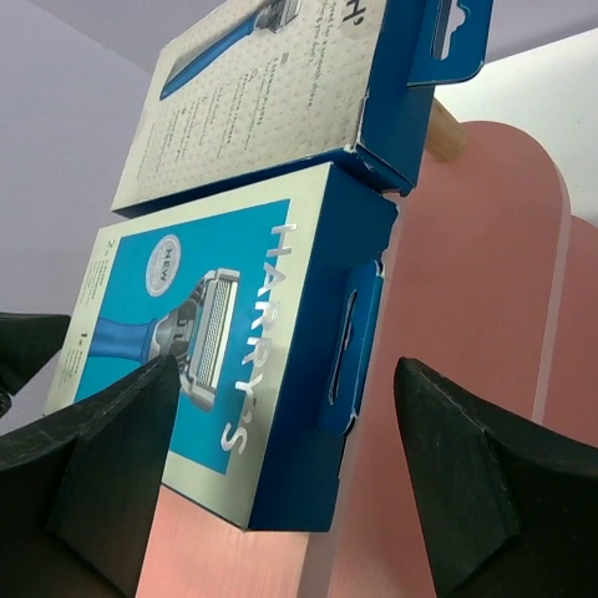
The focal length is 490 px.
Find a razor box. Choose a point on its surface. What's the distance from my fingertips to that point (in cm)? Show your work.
Where the fingertips would meet: at (276, 359), depth ≈ 14.9 cm
Razor box: at (252, 283), depth ≈ 16.3 cm
Forward = object depth - fingertip depth = 16.3 - 14.9 = 1.4 cm
Right of the fingertips ≈ -0.8 cm
Down from the fingertips ≈ -2.3 cm
Distance = sqrt(forward^2 + right^2 + down^2) = sqrt(1.4^2 + (-0.8)^2 + (-2.3)^2) = 2.8 cm
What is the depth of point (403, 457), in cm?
32.7
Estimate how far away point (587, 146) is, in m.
0.493
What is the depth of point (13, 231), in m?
0.700
